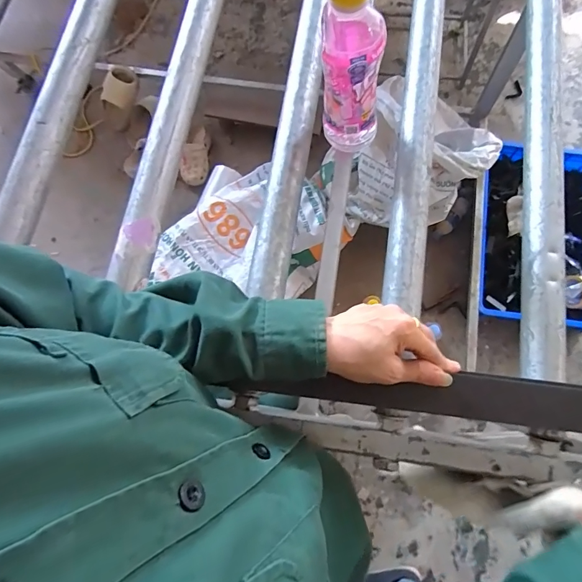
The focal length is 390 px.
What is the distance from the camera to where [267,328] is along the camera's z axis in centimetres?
32.2

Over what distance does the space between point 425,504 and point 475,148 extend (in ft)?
3.60

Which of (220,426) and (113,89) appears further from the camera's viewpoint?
(113,89)

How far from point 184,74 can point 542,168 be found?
44.4 cm

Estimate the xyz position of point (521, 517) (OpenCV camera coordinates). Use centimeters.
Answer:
(19.8, 19.0, 33.2)

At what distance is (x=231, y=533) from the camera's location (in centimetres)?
22.5

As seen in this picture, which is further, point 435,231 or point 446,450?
point 435,231

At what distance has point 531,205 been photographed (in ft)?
1.30

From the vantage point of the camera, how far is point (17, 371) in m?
0.20

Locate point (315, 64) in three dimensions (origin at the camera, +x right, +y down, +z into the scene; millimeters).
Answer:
(32, -283, 462)

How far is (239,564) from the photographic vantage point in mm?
212

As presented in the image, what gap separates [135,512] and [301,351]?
0.489 ft

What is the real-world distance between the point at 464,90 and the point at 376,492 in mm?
1535

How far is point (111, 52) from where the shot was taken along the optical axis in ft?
5.90

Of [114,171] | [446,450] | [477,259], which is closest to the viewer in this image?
[446,450]

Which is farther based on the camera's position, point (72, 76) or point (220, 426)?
point (72, 76)

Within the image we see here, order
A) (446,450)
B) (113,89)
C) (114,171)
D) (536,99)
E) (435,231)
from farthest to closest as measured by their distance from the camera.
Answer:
1. (114,171)
2. (113,89)
3. (435,231)
4. (536,99)
5. (446,450)

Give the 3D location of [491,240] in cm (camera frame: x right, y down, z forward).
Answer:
(67.2, -17.0, 122.0)

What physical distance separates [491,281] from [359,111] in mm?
1016

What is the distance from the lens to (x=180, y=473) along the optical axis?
0.22 m

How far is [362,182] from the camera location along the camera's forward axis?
112.1 centimetres

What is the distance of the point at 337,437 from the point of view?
39.0 cm

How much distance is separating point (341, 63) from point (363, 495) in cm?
127.4
